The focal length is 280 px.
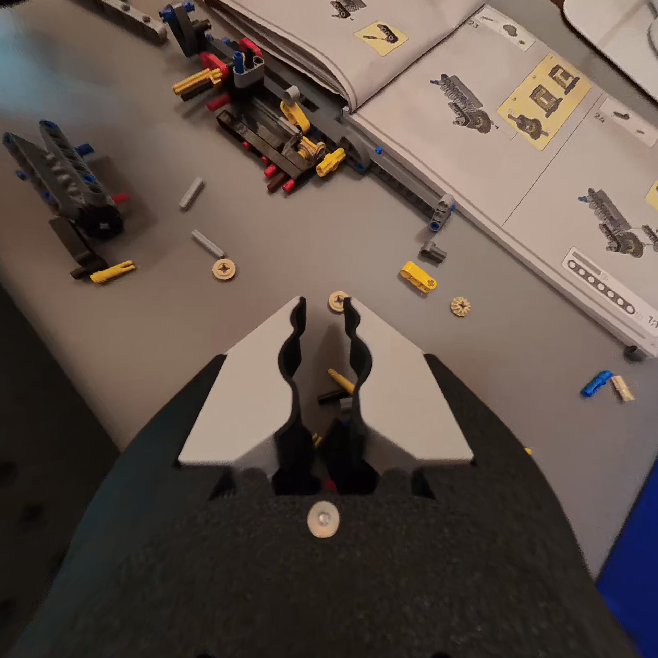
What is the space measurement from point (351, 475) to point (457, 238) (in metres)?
0.166

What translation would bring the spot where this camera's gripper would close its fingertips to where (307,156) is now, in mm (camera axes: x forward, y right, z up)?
(30, -14, 99)

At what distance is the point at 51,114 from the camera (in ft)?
0.569

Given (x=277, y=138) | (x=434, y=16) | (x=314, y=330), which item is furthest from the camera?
(x=434, y=16)

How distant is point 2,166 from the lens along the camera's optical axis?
162 millimetres

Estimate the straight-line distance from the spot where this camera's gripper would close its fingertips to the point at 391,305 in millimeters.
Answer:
46

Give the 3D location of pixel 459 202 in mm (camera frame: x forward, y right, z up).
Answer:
(193, 91, 88)

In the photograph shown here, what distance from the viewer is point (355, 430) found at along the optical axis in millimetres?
74

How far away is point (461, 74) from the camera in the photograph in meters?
0.221

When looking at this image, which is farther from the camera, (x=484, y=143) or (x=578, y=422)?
(x=484, y=143)

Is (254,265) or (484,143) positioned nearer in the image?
(254,265)

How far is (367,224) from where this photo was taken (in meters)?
0.185

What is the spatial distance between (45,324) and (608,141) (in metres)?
0.415

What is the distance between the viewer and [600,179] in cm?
21.5

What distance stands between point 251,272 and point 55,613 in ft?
0.482

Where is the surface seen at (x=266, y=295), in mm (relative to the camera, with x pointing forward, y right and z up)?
(165, -38, 20)

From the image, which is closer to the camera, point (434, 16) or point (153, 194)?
point (153, 194)

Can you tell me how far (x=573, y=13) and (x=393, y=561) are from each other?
45.3 centimetres

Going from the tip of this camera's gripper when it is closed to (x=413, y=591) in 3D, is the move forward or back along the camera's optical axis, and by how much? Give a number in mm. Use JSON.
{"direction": "back", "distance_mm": 111}

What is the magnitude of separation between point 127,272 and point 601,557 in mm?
312

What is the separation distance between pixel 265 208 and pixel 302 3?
0.171 m

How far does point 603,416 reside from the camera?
0.174m

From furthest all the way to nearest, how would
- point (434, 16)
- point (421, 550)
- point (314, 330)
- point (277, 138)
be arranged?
point (434, 16)
point (277, 138)
point (314, 330)
point (421, 550)

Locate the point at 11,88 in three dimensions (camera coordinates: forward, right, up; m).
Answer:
(0.174, -0.200, 0.152)

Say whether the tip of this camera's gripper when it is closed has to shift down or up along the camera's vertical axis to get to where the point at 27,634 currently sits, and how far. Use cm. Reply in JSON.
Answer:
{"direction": "down", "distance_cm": 6.1}

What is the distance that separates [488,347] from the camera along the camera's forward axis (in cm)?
17.5

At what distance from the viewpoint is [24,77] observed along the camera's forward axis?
0.177 meters
